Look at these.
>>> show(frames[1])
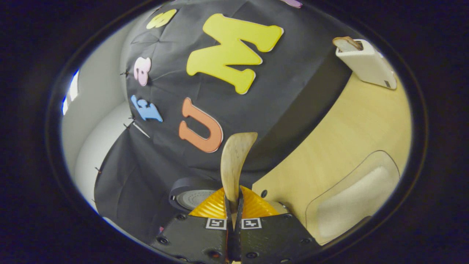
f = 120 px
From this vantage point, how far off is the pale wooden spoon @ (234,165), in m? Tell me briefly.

About 0.105 metres from the camera.

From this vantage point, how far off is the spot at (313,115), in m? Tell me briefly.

Somewhere near 0.462 metres.

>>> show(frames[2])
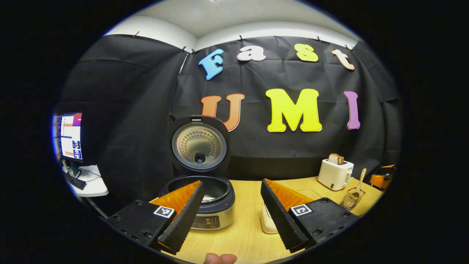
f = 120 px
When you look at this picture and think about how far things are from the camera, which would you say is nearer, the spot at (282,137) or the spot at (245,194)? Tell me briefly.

the spot at (245,194)

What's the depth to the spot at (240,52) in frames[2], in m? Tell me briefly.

0.736 metres or so.

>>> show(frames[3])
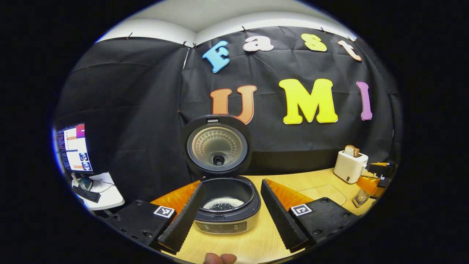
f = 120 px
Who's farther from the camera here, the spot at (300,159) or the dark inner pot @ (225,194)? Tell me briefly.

Looks like the spot at (300,159).

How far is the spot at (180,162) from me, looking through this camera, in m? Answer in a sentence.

It's about 0.805 metres away.

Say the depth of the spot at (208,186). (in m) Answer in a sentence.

The spot at (208,186) sits about 0.349 metres away.

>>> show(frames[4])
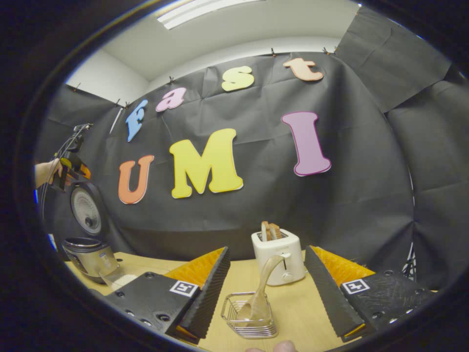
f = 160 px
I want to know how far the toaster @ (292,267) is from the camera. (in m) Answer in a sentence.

Its depth is about 0.322 metres.

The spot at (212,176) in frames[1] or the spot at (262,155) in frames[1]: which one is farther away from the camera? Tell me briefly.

Looks like the spot at (212,176) in frames[1].

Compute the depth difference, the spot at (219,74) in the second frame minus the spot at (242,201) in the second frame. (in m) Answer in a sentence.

The spot at (219,74) in the second frame is farther by 0.361 metres.

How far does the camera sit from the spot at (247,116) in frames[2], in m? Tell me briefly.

Roughly 0.710 metres.

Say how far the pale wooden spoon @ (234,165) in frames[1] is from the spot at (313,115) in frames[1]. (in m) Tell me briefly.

Estimated: 0.544 metres.

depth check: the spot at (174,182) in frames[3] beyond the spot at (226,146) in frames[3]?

Yes.

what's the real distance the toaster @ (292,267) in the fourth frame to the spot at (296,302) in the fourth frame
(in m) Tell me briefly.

0.112 metres or so.

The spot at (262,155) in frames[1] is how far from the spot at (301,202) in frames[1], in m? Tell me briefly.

Around 0.416 metres.

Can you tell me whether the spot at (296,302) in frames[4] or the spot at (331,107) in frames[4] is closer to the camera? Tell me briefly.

Should be the spot at (296,302) in frames[4].

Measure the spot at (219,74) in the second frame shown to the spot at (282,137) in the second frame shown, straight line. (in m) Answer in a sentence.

The distance is about 0.703 metres.

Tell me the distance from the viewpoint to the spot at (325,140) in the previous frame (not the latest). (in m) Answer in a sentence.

It's roughly 0.506 metres from the lens.

